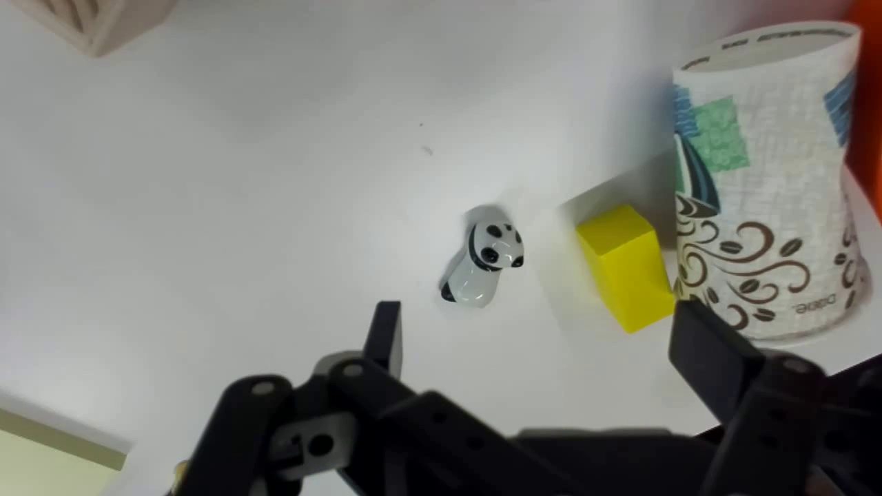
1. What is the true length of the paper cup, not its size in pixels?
Based on the photo, the length of the paper cup is estimated at 13.3 centimeters.
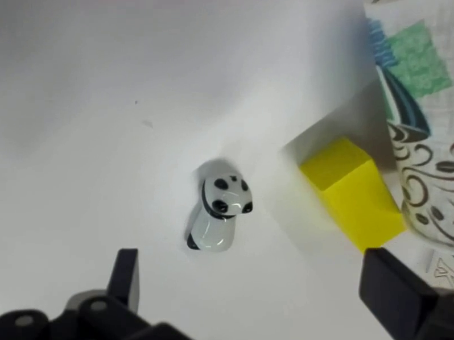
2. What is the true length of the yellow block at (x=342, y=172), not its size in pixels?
Based on the photo, the length of the yellow block at (x=342, y=172) is estimated at 6.7 centimeters.
